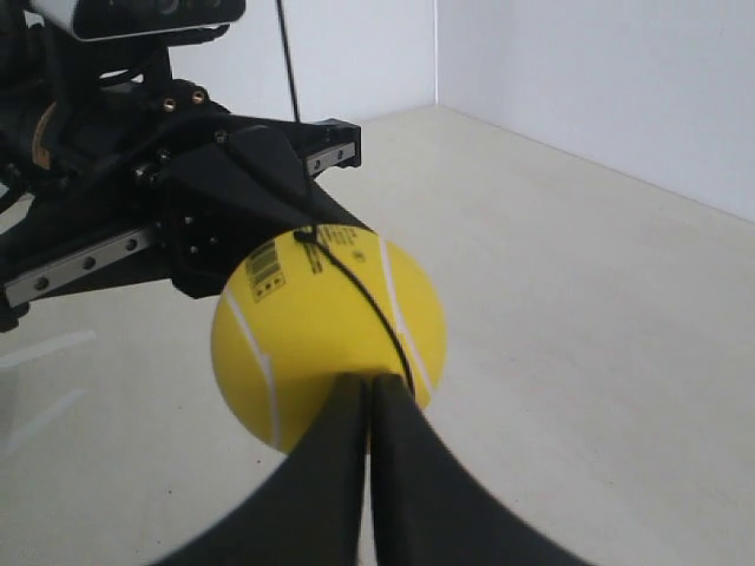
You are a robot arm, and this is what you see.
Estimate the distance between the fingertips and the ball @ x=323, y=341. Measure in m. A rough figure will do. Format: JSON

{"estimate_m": 0.02}

